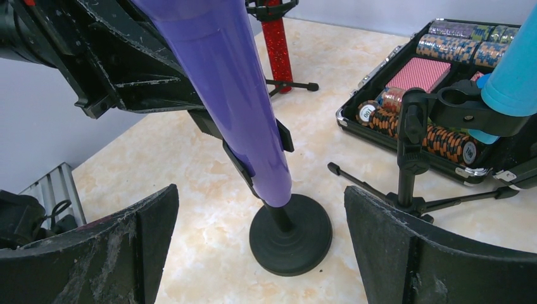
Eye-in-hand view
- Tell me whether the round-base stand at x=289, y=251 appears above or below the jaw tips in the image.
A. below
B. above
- A. below
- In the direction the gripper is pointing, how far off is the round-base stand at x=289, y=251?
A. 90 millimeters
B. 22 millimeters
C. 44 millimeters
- C. 44 millimeters
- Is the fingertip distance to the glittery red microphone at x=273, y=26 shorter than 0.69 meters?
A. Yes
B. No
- A. Yes
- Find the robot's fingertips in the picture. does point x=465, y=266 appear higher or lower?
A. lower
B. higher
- A. lower
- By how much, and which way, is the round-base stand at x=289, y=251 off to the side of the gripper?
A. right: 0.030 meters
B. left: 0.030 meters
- A. right: 0.030 meters
